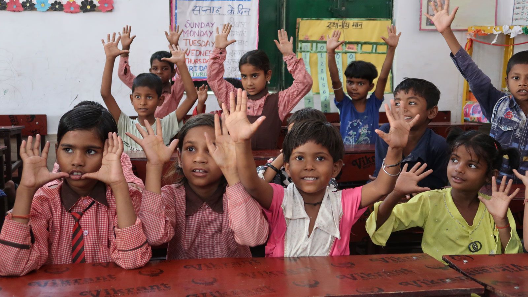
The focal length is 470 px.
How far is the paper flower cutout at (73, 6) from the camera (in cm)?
515.6
